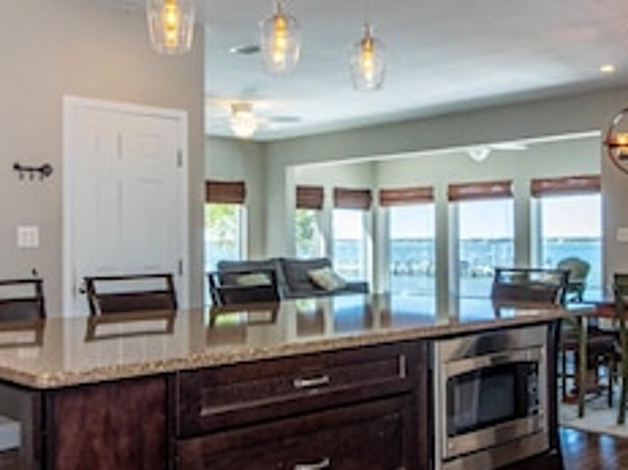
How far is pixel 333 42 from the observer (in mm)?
6056

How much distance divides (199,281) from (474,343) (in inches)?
123

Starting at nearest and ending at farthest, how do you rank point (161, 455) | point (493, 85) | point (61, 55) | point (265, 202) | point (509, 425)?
point (161, 455) < point (509, 425) < point (61, 55) < point (493, 85) < point (265, 202)

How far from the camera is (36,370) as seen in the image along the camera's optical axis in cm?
169

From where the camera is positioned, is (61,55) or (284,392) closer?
(284,392)

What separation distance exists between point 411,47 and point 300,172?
558 cm

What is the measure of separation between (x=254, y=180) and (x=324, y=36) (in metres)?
6.17

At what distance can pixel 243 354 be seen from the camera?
6.45 feet

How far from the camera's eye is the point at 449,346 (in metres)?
2.56

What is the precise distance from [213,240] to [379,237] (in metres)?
2.58

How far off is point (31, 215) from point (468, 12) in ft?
9.99

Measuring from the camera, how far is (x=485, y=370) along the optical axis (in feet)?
8.93

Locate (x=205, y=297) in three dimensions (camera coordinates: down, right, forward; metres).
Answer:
(0.48, -0.81, 6.03)

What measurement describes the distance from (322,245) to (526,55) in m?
6.25

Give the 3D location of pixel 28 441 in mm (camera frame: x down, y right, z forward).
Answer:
(447, -610, 1722)

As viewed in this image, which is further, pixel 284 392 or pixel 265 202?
pixel 265 202

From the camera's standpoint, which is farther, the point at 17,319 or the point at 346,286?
the point at 346,286

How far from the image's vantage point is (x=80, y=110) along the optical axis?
16.2 ft

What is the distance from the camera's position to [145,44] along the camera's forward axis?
5.28 metres

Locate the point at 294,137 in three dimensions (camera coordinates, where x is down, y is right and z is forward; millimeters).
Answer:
(-1404, -241, 11413)

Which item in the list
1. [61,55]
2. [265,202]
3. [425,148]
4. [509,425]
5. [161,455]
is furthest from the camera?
[265,202]

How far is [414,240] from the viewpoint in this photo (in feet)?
38.9

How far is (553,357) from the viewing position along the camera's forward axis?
307cm
